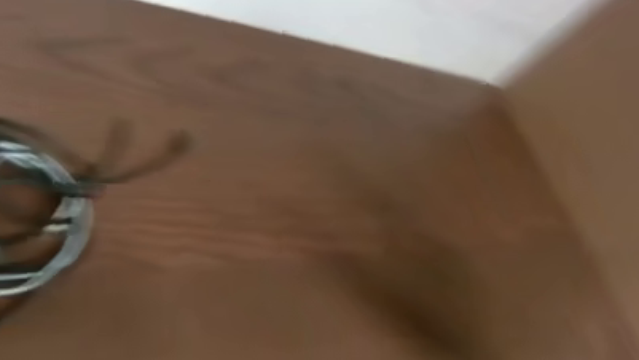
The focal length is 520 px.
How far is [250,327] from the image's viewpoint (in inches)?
18.88

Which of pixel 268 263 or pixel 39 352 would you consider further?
pixel 268 263

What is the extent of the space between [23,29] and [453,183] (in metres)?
0.615

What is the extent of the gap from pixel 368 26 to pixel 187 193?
0.448 m

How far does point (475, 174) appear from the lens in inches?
34.71

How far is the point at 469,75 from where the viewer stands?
3.469 ft

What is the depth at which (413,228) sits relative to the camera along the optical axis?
706 mm

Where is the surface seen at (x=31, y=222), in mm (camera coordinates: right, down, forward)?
(-239, 35, 411)

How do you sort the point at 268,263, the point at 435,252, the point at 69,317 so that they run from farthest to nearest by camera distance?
the point at 435,252
the point at 268,263
the point at 69,317

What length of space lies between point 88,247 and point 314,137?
340mm

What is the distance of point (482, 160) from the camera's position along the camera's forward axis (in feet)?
3.019

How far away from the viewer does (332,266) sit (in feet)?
1.912

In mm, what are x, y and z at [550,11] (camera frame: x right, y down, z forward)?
(405, -295, 959)

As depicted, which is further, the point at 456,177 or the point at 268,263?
the point at 456,177

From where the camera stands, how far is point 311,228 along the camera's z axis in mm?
594

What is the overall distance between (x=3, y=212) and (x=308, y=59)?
0.487 m

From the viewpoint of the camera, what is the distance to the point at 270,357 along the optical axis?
47.4 cm

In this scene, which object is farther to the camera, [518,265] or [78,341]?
[518,265]

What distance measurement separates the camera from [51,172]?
1.404 feet

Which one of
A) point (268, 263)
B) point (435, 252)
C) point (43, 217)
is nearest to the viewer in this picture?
point (43, 217)

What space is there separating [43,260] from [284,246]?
0.243 meters

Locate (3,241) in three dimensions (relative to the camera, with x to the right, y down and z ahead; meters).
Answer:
(-0.250, 0.048, 0.389)

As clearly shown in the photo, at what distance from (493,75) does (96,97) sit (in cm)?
82.1
